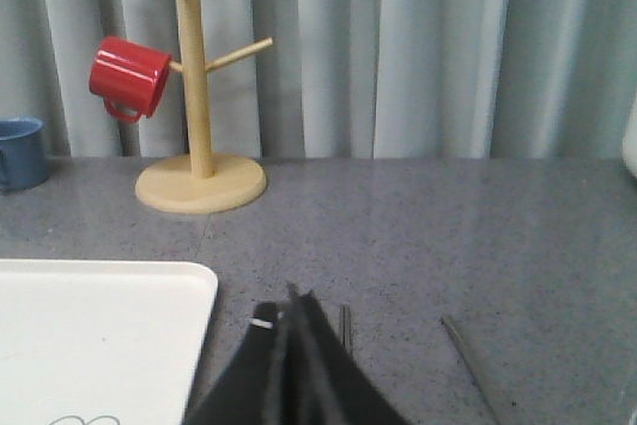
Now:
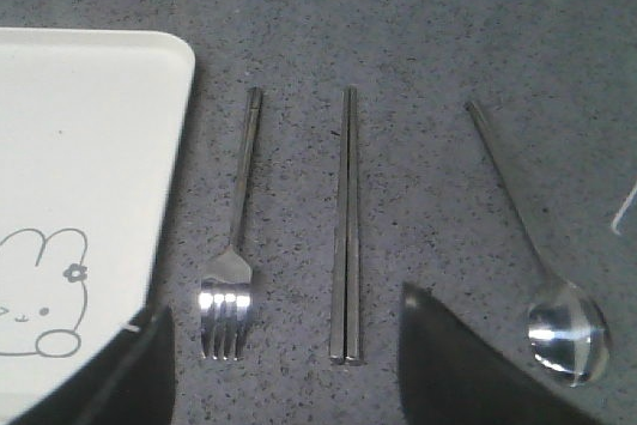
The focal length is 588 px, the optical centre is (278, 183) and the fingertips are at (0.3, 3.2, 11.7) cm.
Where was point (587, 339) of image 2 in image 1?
out of view
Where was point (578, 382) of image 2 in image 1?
out of view
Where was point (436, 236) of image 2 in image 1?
[421, 424]
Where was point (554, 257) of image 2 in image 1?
out of view
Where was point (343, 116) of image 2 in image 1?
[339, 327]
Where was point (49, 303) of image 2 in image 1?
out of view
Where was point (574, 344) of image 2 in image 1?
out of view
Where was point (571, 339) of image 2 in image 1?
out of view
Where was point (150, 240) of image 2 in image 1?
[173, 424]
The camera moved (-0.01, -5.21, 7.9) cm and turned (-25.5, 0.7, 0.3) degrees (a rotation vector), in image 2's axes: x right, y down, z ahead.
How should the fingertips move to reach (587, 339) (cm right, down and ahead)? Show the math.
Same point in image 1: out of view, so can't triangulate
Depth ≈ 27.2 cm
Right of the camera ≈ 14.1 cm
Down from the camera ≈ 7.1 cm
Offset = (right, down, depth) - fingertips = (14.1, 7.1, 27.2) - (0.3, 3.2, 11.7) = (13.8, 3.9, 15.5) cm
Between the fingers? no
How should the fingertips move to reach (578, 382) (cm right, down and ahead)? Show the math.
Same point in image 1: out of view, so can't triangulate
Depth ≈ 26.2 cm
Right of the camera ≈ 13.2 cm
Down from the camera ≈ 8.8 cm
Offset = (right, down, depth) - fingertips = (13.2, 8.8, 26.2) - (0.3, 3.2, 11.7) = (12.9, 5.6, 14.5) cm
Between the fingers? no
